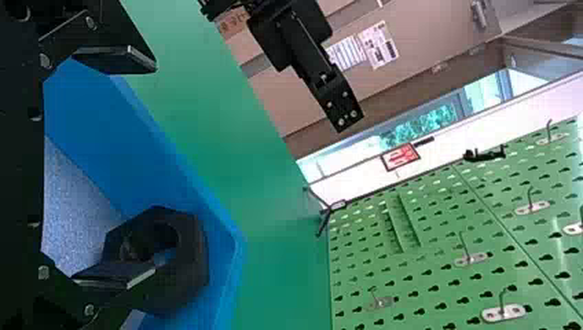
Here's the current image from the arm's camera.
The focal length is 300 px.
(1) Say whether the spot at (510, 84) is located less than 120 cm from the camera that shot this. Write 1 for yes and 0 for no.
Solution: 0
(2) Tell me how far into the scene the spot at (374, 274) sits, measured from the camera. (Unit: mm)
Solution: Roughly 848 mm from the viewpoint.
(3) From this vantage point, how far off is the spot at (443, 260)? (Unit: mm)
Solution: Its depth is about 776 mm.
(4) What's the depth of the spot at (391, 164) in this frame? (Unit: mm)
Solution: Depth: 1519 mm.
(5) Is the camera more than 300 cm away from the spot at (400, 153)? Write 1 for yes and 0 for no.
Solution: 0
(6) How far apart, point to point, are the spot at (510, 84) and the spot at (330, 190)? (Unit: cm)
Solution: 214 cm or so.
